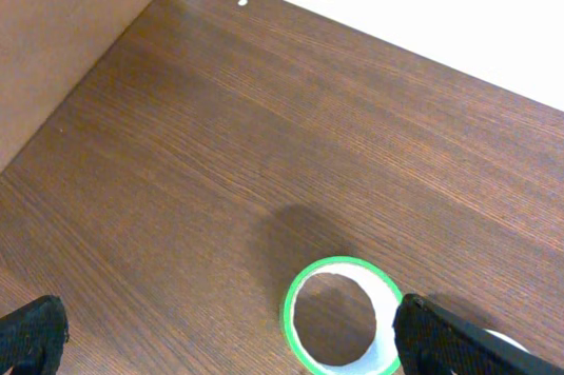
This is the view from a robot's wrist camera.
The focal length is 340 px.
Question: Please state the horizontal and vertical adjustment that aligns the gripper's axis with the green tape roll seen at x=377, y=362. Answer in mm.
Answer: 107 millimetres to the right, 152 millimetres down

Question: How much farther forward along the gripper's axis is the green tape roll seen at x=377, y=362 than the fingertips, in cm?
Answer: ~9.8 centimetres

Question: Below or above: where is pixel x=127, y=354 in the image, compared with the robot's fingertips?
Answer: below

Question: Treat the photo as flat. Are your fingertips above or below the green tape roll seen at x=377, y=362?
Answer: above

